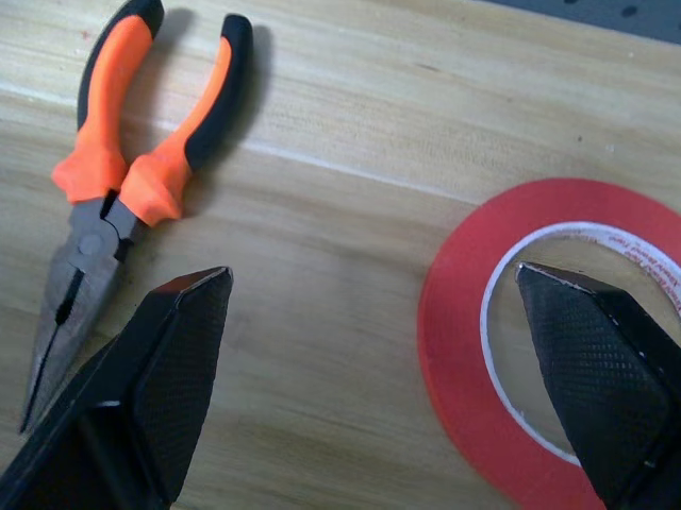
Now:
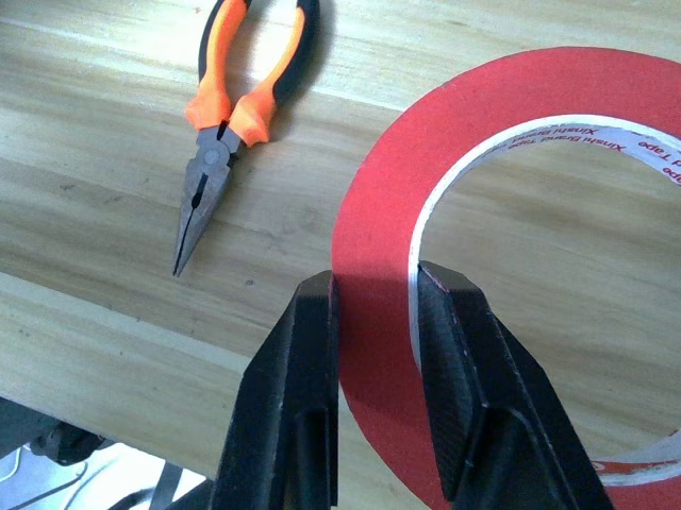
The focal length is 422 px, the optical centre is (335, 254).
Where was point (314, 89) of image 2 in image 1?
[245, 145]
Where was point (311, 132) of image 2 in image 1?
[241, 204]
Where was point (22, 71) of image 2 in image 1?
out of view
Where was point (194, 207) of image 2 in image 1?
[59, 323]
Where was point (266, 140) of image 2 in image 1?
[176, 217]
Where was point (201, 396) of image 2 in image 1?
out of view
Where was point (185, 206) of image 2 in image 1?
[46, 322]
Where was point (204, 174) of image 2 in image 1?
[79, 271]
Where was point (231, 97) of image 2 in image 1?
[125, 155]
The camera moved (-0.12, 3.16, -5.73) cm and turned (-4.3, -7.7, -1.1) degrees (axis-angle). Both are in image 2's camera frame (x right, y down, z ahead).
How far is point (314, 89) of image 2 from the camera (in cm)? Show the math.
Same point in image 1: (245, 145)
Lens distortion: small
Without the rotation = (245, 145) rotated by (4.3, 7.7, 1.1) degrees = (304, 112)
Shift in y = 112 − 89 = 23 px
Pixels from centre = 112 − 254 = -142 px
Depth = (focal length × move down − pixels from centre × move ahead) / shift = (422 × 3.16 − (-142) × (-5.73)) / 23 = (1333.52 − 813.66) / 23 = 519.86 / 23 = 22.6 cm
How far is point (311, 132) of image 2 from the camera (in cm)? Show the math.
Same point in image 1: (241, 204)
Lens distortion: small
Without the rotation = (241, 204) rotated by (4.3, 7.7, 1.1) degrees = (300, 172)
Shift in y = 172 − 132 = 40 px
Pixels from centre = 172 − 254 = -82 px
Depth = (focal length × move down − pixels from centre × move ahead) / shift = (422 × 3.16 − (-82) × (-5.73)) / 40 = (1333.52 − 469.86) / 40 = 863.66 / 40 = 21.6 cm
